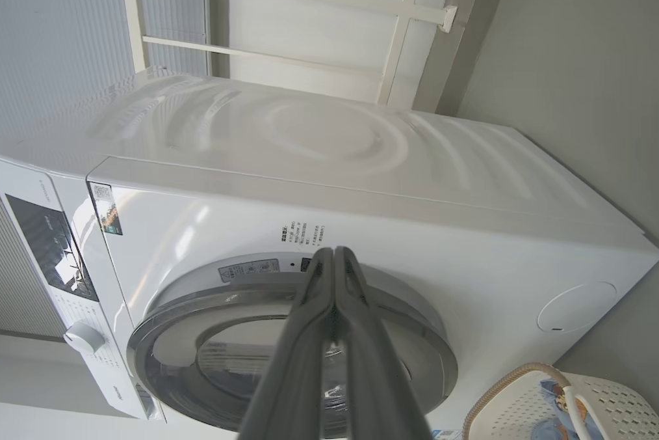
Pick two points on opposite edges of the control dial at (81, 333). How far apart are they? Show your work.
True size ≈ 5.3 cm
Opposite edges: (72, 324), (97, 350)
Size in pixels = sqrt((97 - 72)^2 + (350 - 324)^2) = 36 px
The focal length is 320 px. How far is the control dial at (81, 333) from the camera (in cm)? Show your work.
Distance = focal length * true size / size in pixels = 320 * 5.3 / 36 = 47.1 cm
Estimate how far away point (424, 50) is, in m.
1.034
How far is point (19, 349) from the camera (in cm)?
188.6
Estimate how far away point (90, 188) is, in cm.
31.5
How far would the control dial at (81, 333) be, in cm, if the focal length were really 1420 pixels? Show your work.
Distance = focal length * true size / size in pixels = 1420 * 5.3 / 36 = 209.1 cm
